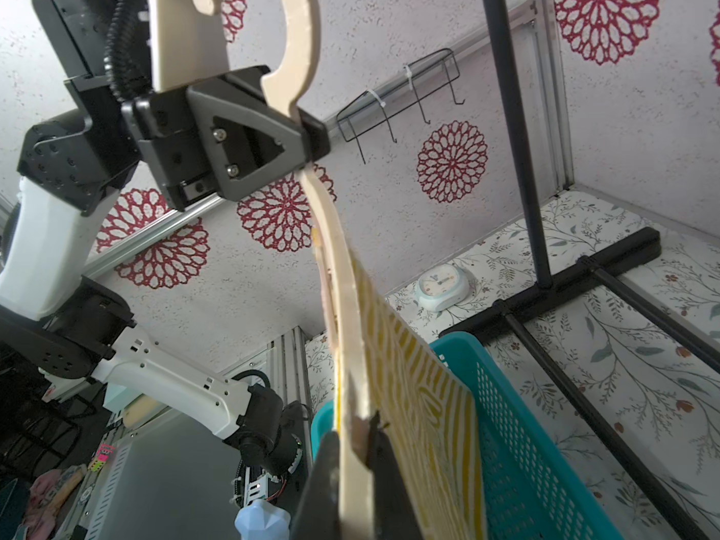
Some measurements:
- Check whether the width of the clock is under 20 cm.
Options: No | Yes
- Yes
